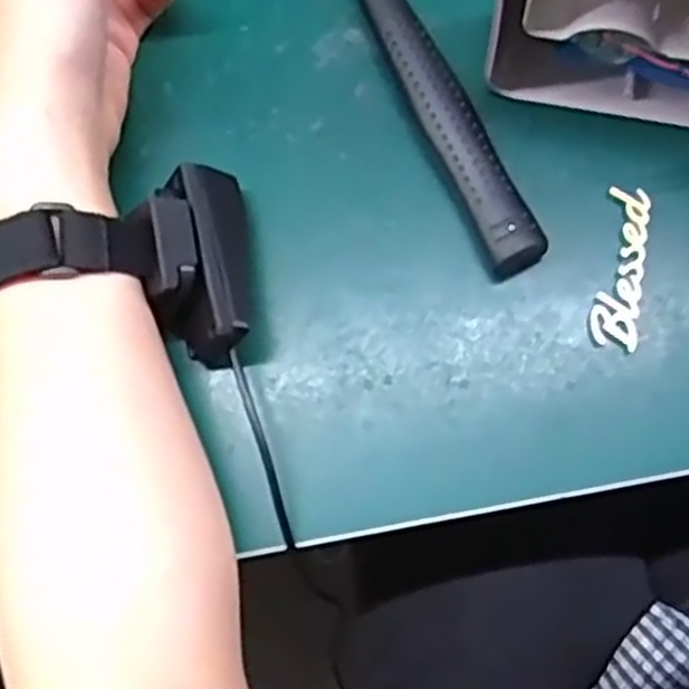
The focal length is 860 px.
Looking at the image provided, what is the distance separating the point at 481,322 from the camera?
1.138ft

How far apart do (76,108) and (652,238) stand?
0.23 meters

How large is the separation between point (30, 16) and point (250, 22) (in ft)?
0.32

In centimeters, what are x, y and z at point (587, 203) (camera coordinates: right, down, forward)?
(10.0, -5.8, 34.9)

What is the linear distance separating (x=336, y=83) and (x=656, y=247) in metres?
0.15

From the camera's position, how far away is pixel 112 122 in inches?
13.74

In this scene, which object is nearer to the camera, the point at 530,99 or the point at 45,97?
the point at 45,97

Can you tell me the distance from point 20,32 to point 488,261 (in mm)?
189

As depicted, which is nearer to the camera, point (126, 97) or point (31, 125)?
point (31, 125)

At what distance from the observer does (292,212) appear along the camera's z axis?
364mm

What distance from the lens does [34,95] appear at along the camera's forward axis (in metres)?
0.31

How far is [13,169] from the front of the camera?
314mm

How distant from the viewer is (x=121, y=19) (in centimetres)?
36.9

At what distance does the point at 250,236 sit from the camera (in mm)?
355

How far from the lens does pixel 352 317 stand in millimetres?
353

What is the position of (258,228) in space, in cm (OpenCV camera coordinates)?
(-3.5, -4.8, 36.3)

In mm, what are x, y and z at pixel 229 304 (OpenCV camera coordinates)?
(-42, -15, 322)

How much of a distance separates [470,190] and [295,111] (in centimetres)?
8.5

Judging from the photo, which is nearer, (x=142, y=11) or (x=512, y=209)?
(x=512, y=209)

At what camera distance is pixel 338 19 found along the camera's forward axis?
0.38 meters

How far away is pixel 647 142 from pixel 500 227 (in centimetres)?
8.1
